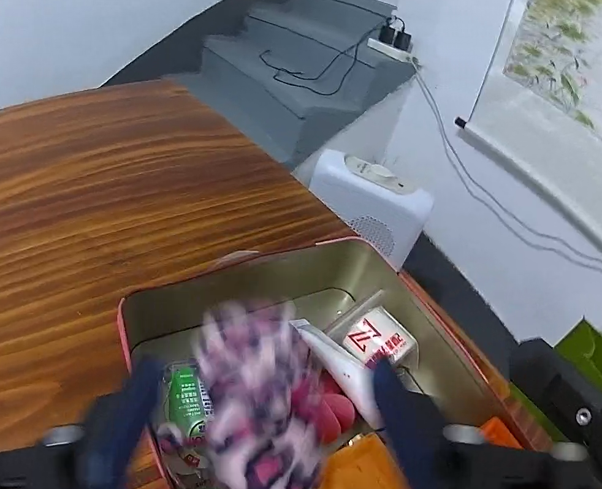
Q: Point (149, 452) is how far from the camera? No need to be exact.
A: Point (149, 452) sits about 18 cm away.
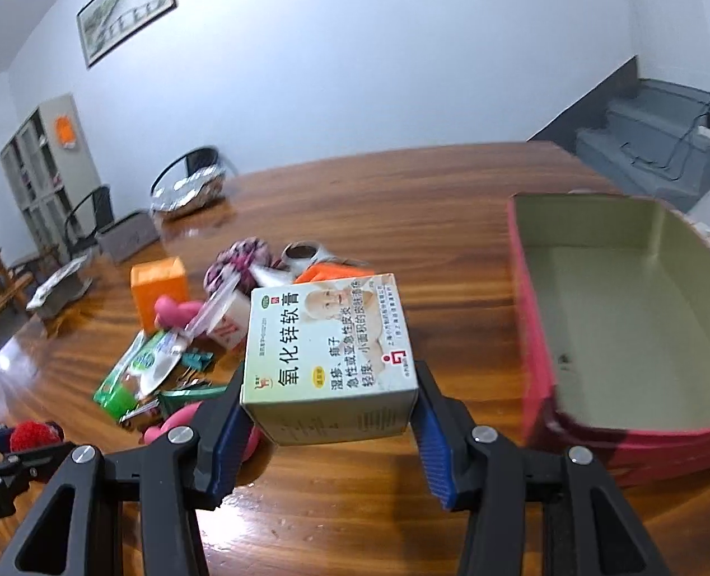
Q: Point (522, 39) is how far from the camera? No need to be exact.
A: Point (522, 39) sits about 128 cm away.
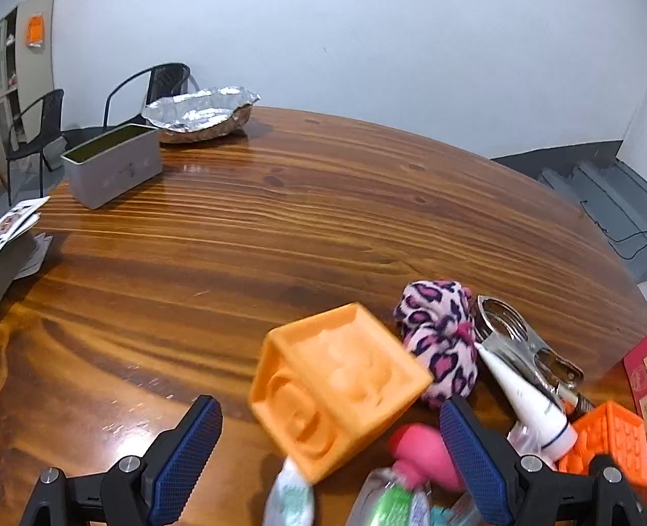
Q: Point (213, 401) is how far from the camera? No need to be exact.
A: Point (213, 401) sits about 10 cm away.
